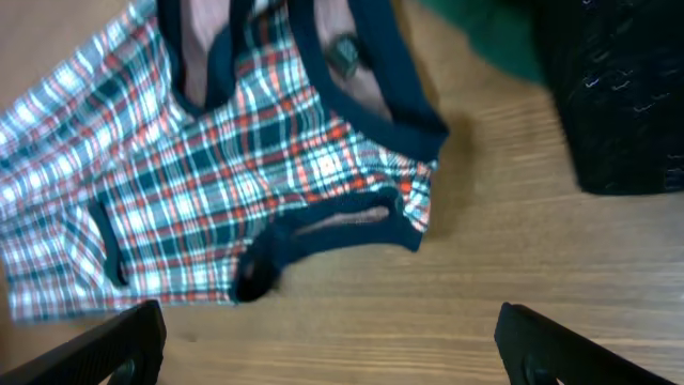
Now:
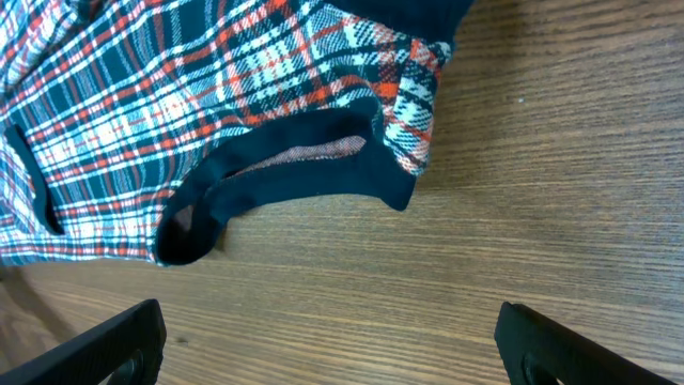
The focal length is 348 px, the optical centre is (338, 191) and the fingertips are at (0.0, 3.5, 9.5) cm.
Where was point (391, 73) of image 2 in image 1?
[407, 179]
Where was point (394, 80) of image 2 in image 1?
[409, 183]
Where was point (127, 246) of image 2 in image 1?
[196, 292]
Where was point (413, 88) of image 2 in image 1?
[419, 187]
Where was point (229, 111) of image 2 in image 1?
[292, 192]
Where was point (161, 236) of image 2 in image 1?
[235, 281]
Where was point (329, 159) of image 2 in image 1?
[364, 223]
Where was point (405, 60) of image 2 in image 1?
[415, 173]
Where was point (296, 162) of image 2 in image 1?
[341, 224]
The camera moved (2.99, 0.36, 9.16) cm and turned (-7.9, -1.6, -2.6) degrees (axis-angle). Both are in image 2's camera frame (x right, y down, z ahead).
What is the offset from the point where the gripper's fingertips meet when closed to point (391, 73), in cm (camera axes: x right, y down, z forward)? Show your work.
Same point in image 1: (407, 179)
Lens distortion: small
Corrected for the turn = (407, 179) rotated by (7.9, 1.6, 2.6) degrees = (420, 134)
Shift in y = 134 - 73 = 61 px
Pixels from centre = 134 - 191 = -57 px
Depth = (focal length * move down - pixels from centre * move ahead) / shift = (348 * 0.36 - (-57) * 9.16) / 61 = (125.28 - (-522.12)) / 61 = 647.4 / 61 = 10.6 cm
Right of the camera = (x - centre x) * depth / focal length = (391 - 338) * 10.6 / 348 = 1.6 cm
Down from the camera = (y - centre y) * depth / focal length = (73 - 191) * 10.6 / 348 = -3.6 cm
Offset = (right, down, depth) - fingertips = (1.6, -3.6, 10.6) - (0.0, 3.5, 9.5) = (1.6, -7.1, 1.1) cm
Is that point where the fingertips would close? no
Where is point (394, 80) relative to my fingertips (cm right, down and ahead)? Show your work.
Same point in image 1: (409, 183)
Lens distortion: small
Corrected for the turn = (409, 183) rotated by (7.9, 1.6, 2.6) degrees = (422, 138)
Shift in y = 138 - 80 = 58 px
Pixels from centre = 138 - 191 = -53 px
Depth = (focal length * move down - pixels from centre * move ahead) / shift = (348 * 0.36 - (-53) * 9.16) / 58 = (125.28 - (-485.48)) / 58 = 610.76 / 58 = 10.5 cm
Right of the camera = (x - centre x) * depth / focal length = (394 - 338) * 10.5 / 348 = 1.7 cm
Down from the camera = (y - centre y) * depth / focal length = (80 - 191) * 10.5 / 348 = -3.3 cm
Offset = (right, down, depth) - fingertips = (1.7, -3.3, 10.5) - (0.0, 3.5, 9.5) = (1.7, -6.8, 1.0) cm
Is that point where the fingertips would close? no
